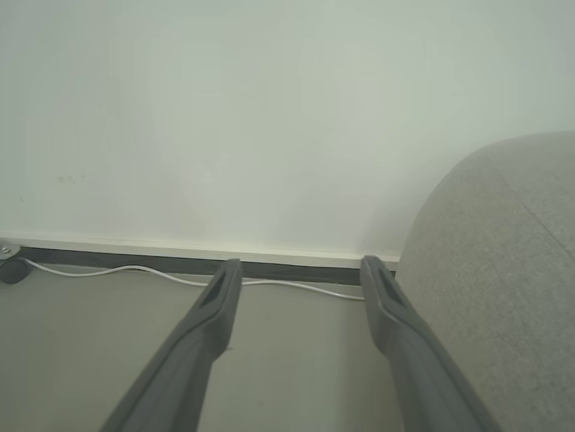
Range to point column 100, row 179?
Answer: Point column 100, row 179 sits about 499 millimetres away.
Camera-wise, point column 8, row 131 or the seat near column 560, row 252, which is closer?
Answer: That would be the seat near column 560, row 252.
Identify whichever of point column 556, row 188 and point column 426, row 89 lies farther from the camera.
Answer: Looks like point column 426, row 89.
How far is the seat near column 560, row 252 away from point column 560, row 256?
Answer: 2 millimetres or so.
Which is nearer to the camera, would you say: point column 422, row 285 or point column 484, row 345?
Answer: Point column 484, row 345.
